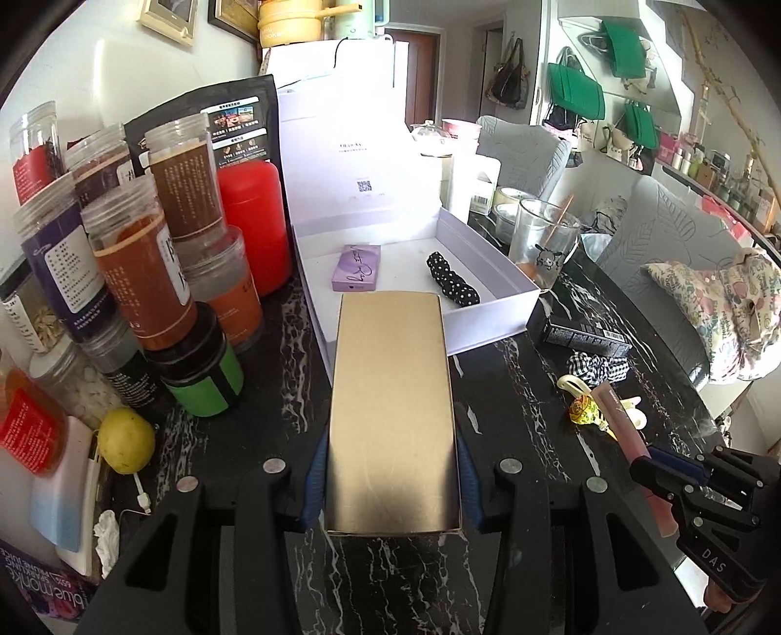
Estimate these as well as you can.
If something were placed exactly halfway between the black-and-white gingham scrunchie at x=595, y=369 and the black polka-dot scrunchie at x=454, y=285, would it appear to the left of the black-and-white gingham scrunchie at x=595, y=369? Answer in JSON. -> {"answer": "yes"}
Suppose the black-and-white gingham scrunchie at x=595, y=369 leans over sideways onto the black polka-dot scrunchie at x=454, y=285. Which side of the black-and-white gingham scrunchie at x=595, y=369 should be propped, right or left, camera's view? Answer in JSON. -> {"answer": "left"}
